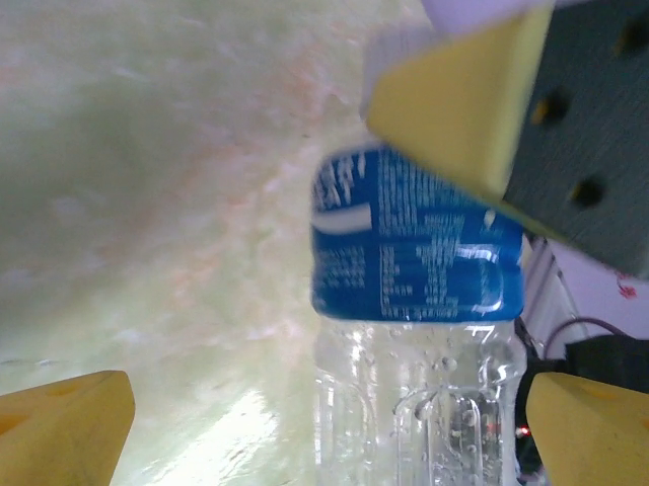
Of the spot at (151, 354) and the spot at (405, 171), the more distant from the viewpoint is the spot at (151, 354).
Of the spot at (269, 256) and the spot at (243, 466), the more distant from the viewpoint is the spot at (269, 256).
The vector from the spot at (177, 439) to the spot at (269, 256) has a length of 0.116 metres.
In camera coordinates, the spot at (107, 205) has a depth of 0.200 metres.
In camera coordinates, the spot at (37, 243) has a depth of 0.176 metres.
